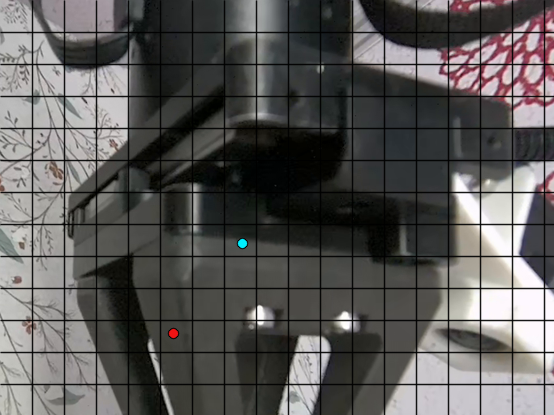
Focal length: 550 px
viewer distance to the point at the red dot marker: 10.9cm
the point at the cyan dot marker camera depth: 11.4cm
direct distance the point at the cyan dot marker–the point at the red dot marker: 2.2cm
